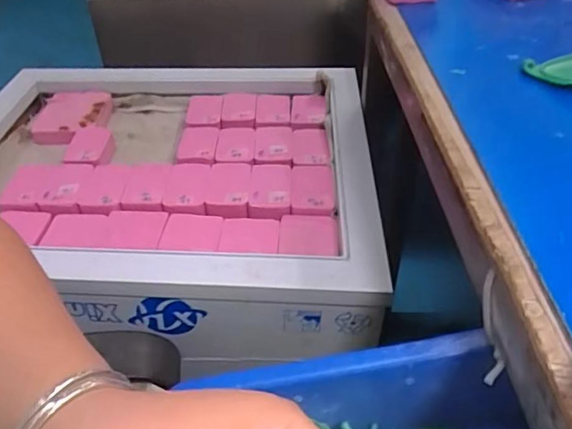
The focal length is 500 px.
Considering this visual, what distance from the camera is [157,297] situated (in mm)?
441

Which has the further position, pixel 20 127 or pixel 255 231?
pixel 20 127

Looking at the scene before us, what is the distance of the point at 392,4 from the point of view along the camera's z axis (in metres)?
0.49

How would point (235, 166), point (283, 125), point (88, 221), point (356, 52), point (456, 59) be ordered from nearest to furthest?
1. point (456, 59)
2. point (88, 221)
3. point (235, 166)
4. point (283, 125)
5. point (356, 52)

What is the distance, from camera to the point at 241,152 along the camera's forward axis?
23.24 inches

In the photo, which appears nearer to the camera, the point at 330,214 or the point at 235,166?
the point at 330,214

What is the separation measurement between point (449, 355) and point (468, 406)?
48 millimetres

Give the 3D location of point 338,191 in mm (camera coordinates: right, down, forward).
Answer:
(55, -25, 540)

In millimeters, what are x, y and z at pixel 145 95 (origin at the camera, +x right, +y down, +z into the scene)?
(-204, -173, 699)

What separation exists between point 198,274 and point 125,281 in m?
0.06

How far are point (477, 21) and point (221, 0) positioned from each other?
0.52 metres

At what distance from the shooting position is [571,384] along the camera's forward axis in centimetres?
20.0

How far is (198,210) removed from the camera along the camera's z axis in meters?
0.53

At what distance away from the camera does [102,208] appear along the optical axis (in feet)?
1.72

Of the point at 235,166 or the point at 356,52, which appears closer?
the point at 235,166

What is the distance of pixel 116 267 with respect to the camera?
17.20 inches

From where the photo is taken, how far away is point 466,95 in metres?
0.36

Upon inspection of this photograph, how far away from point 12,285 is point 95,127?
42.8 cm

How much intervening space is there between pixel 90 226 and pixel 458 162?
38.5 centimetres

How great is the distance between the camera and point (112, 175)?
21.89 inches

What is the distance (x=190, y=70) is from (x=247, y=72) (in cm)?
8.6

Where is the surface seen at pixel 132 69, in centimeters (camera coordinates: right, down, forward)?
(-23.1, -21.7, 72.1)

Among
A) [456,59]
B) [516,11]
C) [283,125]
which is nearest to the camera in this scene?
[456,59]
